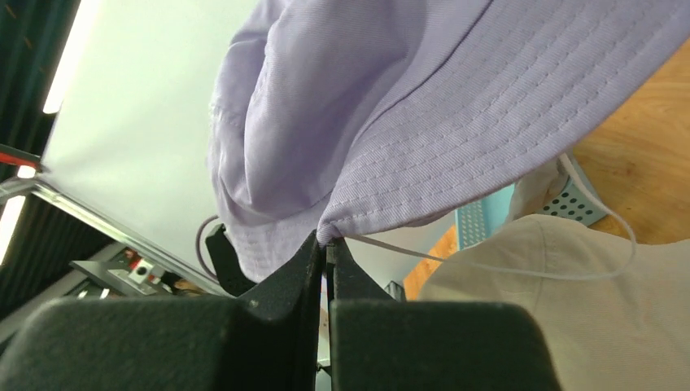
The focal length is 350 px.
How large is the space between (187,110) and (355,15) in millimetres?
786

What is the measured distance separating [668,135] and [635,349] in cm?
46.0

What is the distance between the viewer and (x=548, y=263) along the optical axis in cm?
17.5

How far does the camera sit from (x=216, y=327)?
0.03m

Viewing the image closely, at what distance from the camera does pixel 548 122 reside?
0.355ft

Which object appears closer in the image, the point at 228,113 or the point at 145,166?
the point at 228,113

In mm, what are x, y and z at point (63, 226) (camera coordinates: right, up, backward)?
(-2823, -332, -3514)

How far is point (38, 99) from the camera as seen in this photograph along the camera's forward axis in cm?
219.3

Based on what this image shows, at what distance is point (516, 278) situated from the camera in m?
0.18

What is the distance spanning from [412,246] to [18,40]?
92.64 inches

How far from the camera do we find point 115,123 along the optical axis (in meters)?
0.84

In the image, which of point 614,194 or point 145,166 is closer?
point 614,194

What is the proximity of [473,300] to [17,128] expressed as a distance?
2925 millimetres

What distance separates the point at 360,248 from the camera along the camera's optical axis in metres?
0.92

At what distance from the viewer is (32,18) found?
1859 millimetres

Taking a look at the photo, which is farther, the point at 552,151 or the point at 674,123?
the point at 674,123

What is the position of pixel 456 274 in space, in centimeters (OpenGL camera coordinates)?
(6.7, -4.8, -20.4)
